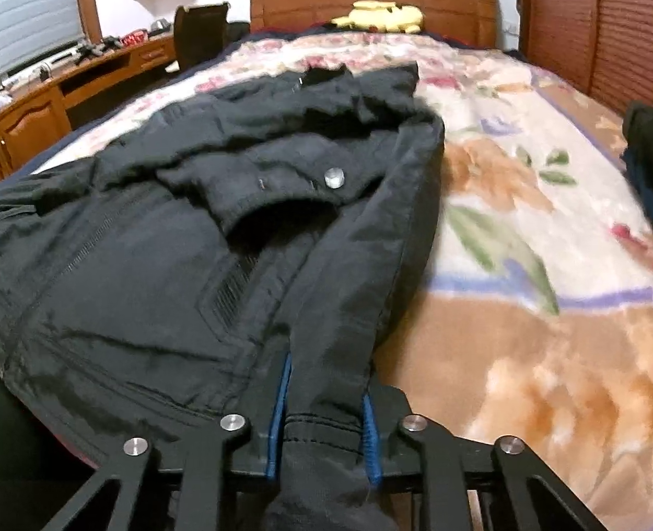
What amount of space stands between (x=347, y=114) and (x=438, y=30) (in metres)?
1.619

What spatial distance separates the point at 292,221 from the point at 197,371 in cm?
10.8

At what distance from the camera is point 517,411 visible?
0.376ft

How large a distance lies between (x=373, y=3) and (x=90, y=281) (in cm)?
179.8

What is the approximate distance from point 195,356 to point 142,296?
0.172 ft

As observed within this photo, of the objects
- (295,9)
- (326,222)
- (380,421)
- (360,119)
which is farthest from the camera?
(295,9)

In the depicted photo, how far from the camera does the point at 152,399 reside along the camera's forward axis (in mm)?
126

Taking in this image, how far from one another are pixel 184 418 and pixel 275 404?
63 mm

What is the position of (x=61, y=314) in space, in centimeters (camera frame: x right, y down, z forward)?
(-16.4, 3.1, 15.4)

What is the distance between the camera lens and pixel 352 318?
13.1 cm

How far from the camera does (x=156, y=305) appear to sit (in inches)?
6.20

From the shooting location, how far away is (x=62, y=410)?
0.117m

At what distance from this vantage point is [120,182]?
0.867 feet

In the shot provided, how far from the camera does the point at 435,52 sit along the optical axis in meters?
1.071

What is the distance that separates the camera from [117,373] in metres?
0.134

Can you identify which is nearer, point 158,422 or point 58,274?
point 158,422

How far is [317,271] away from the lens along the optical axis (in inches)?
6.82

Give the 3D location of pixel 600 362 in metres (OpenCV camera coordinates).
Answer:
(0.142, 0.051, 0.121)

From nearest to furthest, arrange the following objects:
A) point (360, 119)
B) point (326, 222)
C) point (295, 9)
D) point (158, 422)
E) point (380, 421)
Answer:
1. point (380, 421)
2. point (158, 422)
3. point (326, 222)
4. point (360, 119)
5. point (295, 9)

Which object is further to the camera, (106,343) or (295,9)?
(295,9)

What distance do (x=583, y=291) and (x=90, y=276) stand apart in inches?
12.49

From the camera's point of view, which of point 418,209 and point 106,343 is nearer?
point 106,343

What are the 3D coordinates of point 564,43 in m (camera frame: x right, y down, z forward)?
(0.854, -0.794, 0.733)
